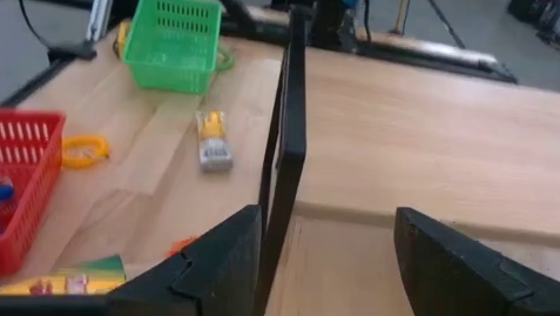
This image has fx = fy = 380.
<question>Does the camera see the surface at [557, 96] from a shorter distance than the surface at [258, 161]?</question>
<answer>Yes.</answer>
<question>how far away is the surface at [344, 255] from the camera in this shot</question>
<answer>Approximately 35.6 cm.</answer>
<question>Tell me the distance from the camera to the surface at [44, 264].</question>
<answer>Approximately 31.0 cm.</answer>
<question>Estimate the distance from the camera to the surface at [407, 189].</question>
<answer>Approximately 21.1 cm.</answer>
